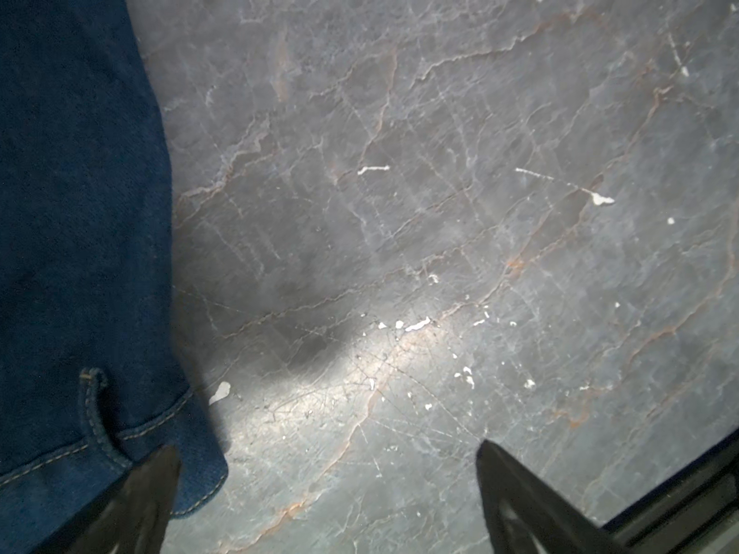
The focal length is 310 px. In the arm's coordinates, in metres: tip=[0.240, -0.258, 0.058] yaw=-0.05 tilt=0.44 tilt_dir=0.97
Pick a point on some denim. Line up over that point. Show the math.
Denim: at (36, 385)
Going straight down, the gripper lands at: (300, 386)
Gap right in the image ≈ -0.099 m
Gap up in the image ≈ 0.012 m
Image right, in the arm's axes = (cos(yaw), sin(yaw)) = (cos(-0.05), sin(-0.05)) = (0.999, -0.050)
Image up, in the arm's axes = (-sin(yaw), cos(yaw)) = (0.050, 0.999)
Move = gap right × image right + gap up × image up = -0.099 × (0.999, -0.050) + 0.012 × (0.050, 0.999) = (-0.098, 0.017) m
New position = tip + move = (0.240, -0.258) + (-0.098, 0.017) = (0.142, -0.241) m
Length of the move = √((-0.098)² + 0.017²) = 0.099 m
Lined up to begin with (within 0.02 m)? 0.099 ≥ 0.02, so no
